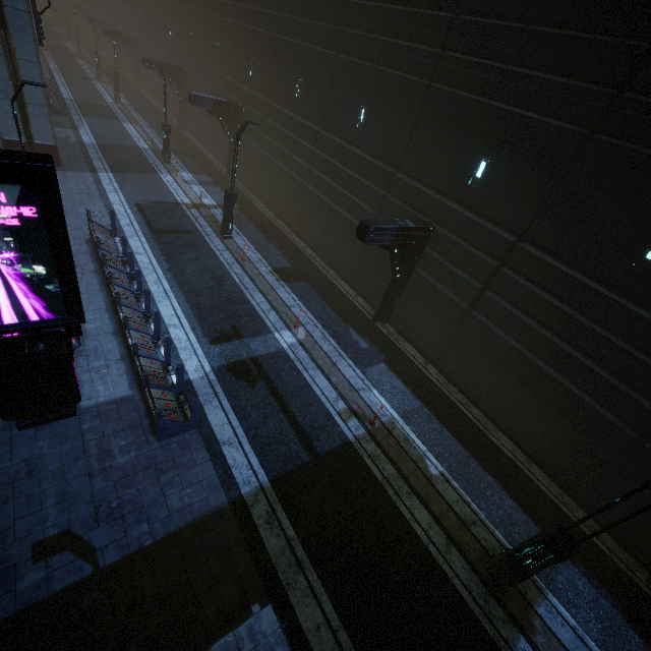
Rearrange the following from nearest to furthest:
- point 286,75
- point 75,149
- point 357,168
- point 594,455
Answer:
point 594,455 → point 357,168 → point 286,75 → point 75,149

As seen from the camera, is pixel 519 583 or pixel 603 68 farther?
pixel 603 68

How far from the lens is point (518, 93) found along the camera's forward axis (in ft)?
32.2

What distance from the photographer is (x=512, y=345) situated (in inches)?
442

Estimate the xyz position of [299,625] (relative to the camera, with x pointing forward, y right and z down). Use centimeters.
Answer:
(637, -51, 586)

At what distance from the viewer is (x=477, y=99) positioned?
10758 mm

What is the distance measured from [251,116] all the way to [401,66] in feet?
42.4

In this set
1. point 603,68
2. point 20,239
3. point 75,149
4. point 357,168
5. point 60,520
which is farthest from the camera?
point 75,149

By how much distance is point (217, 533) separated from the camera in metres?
7.14

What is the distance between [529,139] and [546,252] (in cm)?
344

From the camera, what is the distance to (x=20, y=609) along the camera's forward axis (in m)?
5.51

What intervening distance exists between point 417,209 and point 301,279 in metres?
6.40

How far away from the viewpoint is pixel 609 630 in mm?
7922

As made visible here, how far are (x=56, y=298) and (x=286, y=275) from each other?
10.8 m

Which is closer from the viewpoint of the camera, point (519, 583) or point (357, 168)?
point (519, 583)

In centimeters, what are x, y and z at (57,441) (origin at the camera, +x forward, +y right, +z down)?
(763, -628, 273)

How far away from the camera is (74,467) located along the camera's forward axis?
733 centimetres

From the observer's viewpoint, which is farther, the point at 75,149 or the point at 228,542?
the point at 75,149

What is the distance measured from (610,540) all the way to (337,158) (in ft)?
59.6

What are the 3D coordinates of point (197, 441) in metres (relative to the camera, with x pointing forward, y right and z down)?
(8.58, -3.36, 3.07)

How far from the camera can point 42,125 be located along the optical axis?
16828mm

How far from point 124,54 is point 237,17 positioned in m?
39.2

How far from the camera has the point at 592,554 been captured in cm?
934
